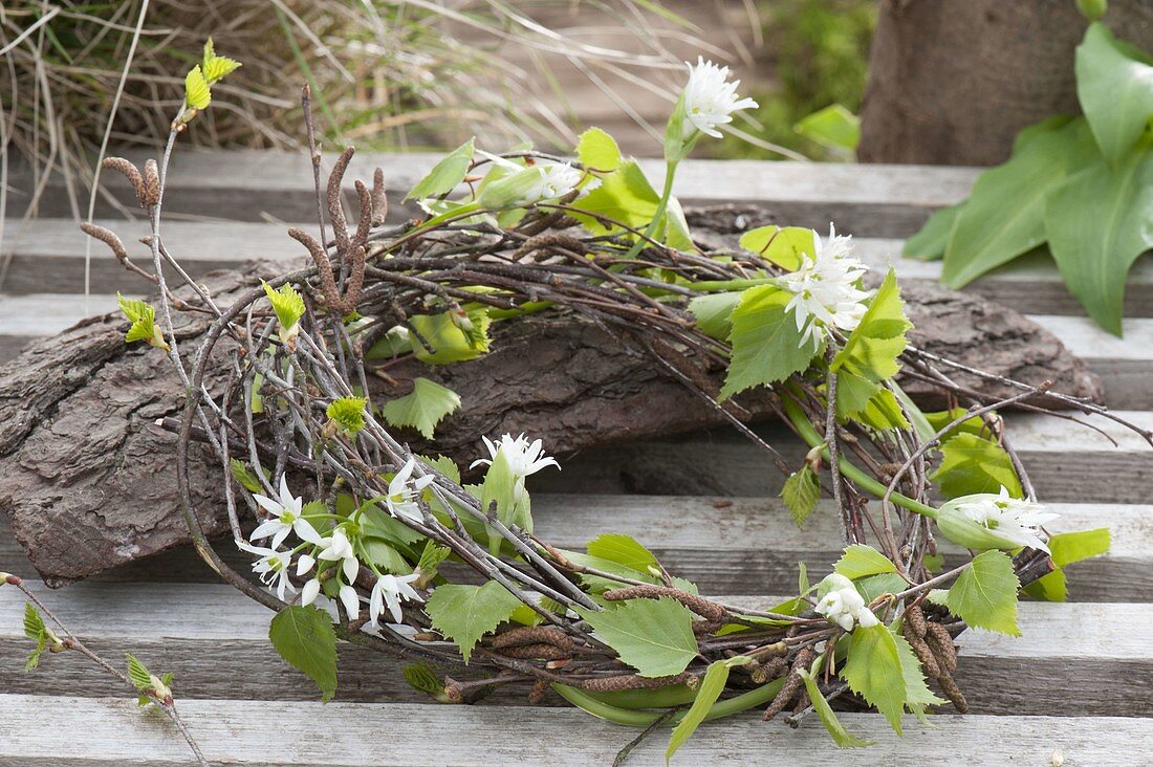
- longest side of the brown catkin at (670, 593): 1.6 inches.
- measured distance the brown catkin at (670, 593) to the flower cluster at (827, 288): 5.0 inches.
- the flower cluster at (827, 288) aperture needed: 1.7 inches.
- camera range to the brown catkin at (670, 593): 21.8 inches.
